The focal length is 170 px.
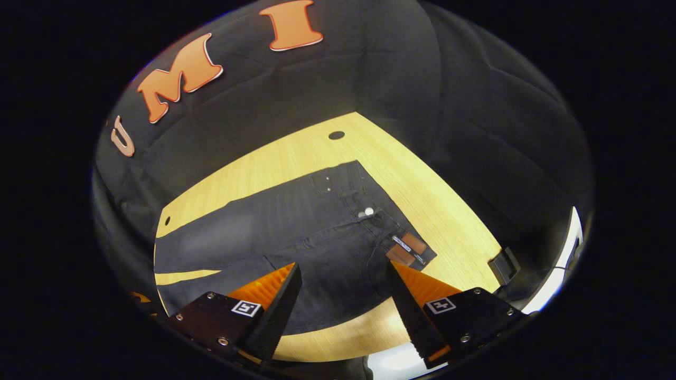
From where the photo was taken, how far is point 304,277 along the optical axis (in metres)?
0.248

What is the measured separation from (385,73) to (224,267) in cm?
83.9

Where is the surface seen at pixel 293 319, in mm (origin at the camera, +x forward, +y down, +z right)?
(196, 229, -73)

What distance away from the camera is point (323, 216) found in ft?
1.063

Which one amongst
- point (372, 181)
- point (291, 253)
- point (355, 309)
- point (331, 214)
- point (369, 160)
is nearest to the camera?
point (355, 309)

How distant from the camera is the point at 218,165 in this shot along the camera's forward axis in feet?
1.883

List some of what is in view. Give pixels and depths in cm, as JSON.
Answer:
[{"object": "dark jeans", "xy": [296, 227], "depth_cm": 31.9}, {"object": "waist", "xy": [386, 222], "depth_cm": 29.1}, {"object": "wooden table", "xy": [432, 200], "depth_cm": 31.0}]

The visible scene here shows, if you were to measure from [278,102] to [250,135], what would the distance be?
0.569ft

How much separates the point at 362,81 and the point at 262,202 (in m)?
0.578

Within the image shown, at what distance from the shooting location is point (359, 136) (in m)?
0.509

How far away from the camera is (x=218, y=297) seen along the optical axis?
63 millimetres

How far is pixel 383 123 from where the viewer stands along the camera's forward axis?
0.706 meters

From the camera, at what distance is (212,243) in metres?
0.327

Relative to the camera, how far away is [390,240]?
26.6cm

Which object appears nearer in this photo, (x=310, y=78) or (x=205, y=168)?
(x=310, y=78)

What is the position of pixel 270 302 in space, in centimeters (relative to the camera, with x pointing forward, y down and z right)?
(7.9, 7.7, -4.3)

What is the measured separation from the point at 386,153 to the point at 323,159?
17.4 cm

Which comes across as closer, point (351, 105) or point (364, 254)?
point (364, 254)
